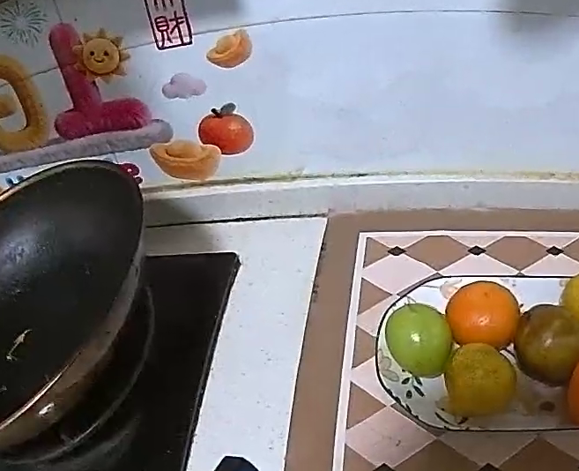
Quick one: depth of the spot at pixel (438, 461)? Tell me briefly. Estimated at 387 mm.
Estimate how far from the lens the spot at pixel (302, 107) is. Tell me briefly. About 545 mm from the camera.
Tell me the distance between the camera and the spot at pixel (11, 396). Tell me briefly. About 460 mm.
how far is the spot at pixel (438, 461) from the spot at pixel (302, 107) in real life
Answer in a sentence. My estimate is 362 mm.
Camera-wise, the spot at pixel (161, 101) or the spot at pixel (468, 469), which is closer? Answer in a sentence. It looks like the spot at pixel (468, 469) is nearer.
How far from the camera would you say the spot at pixel (330, 9) is? Answer in a sentence. The spot at pixel (330, 9) sits about 462 mm away.
